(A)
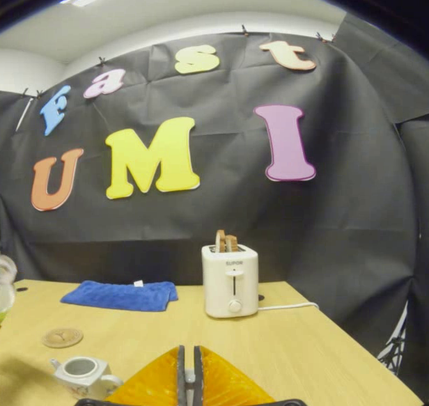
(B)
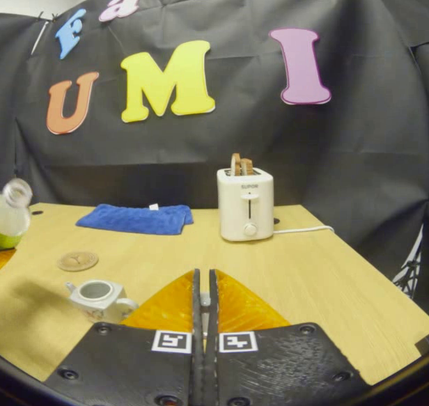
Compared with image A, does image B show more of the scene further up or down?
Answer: Down.
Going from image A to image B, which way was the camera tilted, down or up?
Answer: Down.
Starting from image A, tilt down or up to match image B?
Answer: Down.
